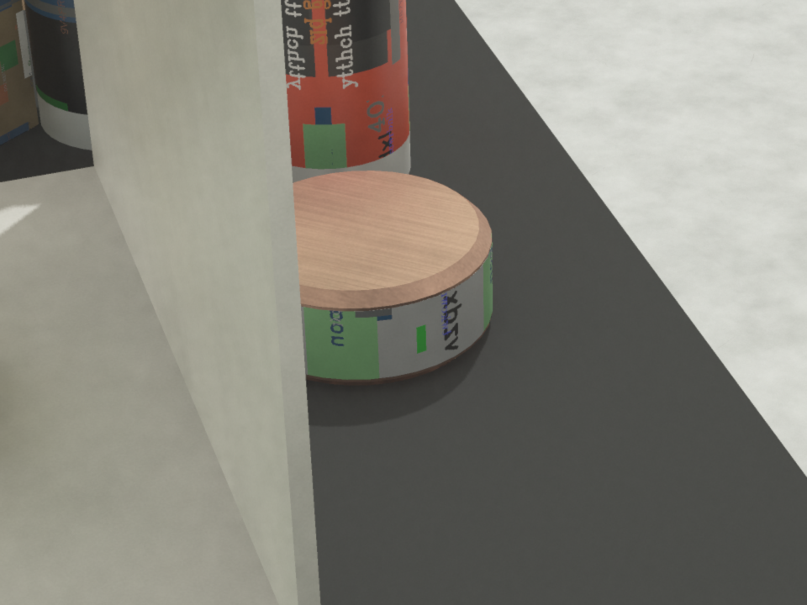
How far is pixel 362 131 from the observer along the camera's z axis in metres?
0.735

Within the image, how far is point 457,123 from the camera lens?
2.627ft

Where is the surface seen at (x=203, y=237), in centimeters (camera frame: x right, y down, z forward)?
(-5.4, -1.8, 55.8)

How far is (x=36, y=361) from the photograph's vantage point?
2.151 feet

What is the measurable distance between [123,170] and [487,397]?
0.484 feet

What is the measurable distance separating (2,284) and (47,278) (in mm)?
15

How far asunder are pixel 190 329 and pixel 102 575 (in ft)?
0.275

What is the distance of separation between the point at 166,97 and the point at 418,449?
0.131 meters

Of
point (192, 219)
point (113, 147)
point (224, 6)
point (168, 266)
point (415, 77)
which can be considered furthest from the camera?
point (415, 77)

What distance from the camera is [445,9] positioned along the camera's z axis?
2.928 feet

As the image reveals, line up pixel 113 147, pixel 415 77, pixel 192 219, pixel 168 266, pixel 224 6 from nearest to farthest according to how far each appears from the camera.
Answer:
pixel 224 6 → pixel 192 219 → pixel 168 266 → pixel 113 147 → pixel 415 77

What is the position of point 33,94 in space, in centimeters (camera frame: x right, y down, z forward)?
(-14.3, -8.1, 80.1)

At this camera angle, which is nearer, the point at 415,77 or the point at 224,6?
the point at 224,6

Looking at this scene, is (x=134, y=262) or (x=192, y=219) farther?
(x=134, y=262)

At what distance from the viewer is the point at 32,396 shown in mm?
639

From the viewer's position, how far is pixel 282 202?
463mm

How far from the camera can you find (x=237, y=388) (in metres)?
0.550

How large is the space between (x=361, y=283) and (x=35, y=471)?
0.372 ft

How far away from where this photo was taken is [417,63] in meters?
0.847

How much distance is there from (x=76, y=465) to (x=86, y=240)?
13.3 centimetres

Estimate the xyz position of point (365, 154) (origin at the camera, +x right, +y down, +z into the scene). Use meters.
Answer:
(-0.014, -0.053, 0.741)

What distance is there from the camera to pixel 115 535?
579 millimetres
